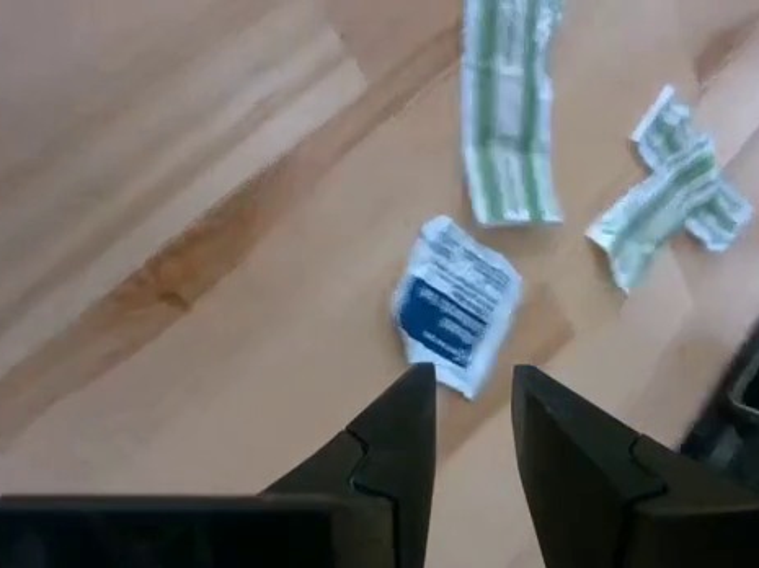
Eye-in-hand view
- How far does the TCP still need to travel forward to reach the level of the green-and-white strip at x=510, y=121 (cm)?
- Roughly 10.0 cm.
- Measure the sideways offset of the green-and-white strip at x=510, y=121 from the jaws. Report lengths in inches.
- It comes to 0.8 in to the right.
